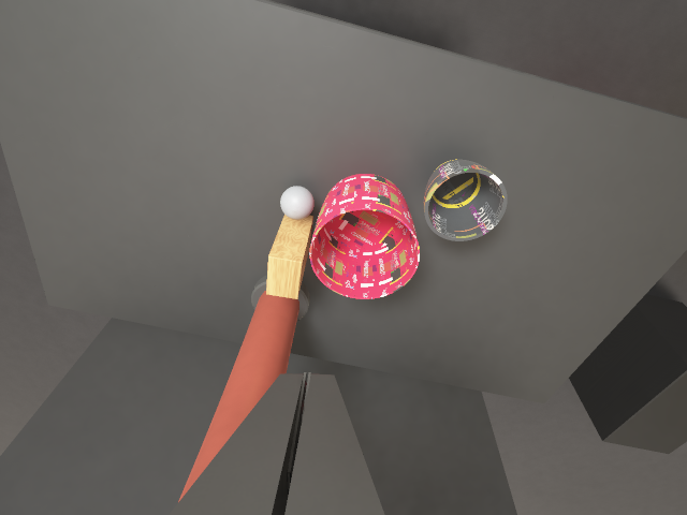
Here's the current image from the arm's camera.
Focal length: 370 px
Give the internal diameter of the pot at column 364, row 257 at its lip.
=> 11.9 centimetres.
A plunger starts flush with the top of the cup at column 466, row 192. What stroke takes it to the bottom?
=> 7.0 centimetres.
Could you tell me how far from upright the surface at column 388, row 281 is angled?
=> 1°.
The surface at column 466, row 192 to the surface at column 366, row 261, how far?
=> 15.7 centimetres.
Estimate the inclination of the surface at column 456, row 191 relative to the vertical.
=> 89°.
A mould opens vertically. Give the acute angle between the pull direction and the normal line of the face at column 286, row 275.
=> 0°.
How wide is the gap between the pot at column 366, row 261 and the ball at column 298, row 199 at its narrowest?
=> 1.0 centimetres.
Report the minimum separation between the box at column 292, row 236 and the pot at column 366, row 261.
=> 0.8 centimetres.
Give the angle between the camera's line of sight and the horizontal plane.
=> 55°.
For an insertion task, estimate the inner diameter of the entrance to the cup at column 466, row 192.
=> 8.0 centimetres.
